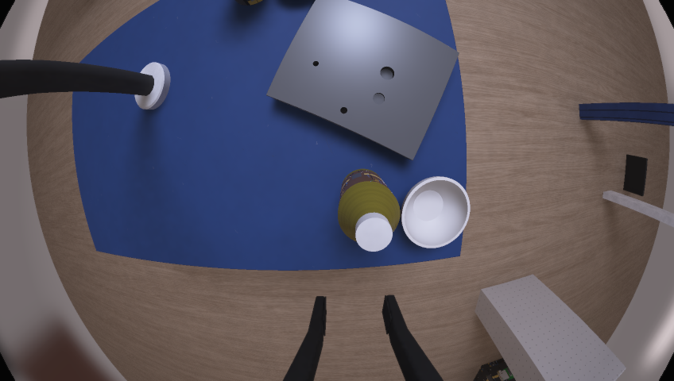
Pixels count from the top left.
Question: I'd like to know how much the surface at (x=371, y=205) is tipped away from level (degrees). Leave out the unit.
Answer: 60

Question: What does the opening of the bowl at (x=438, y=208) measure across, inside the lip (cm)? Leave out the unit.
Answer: 9.5

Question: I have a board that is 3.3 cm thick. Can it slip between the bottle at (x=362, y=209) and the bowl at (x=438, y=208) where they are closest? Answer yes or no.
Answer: no

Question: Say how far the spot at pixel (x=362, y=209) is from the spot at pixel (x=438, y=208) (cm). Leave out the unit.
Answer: 18.9

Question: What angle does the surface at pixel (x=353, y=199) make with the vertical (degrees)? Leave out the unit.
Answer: 30

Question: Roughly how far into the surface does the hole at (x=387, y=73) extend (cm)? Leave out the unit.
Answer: 1.1

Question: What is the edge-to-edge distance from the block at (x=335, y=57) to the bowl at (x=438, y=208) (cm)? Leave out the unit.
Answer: 2.9

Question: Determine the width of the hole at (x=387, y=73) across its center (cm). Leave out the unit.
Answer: 1.9

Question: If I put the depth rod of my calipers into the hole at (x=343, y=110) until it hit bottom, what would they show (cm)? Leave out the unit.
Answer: 1.6

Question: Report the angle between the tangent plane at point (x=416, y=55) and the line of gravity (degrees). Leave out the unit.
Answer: 90

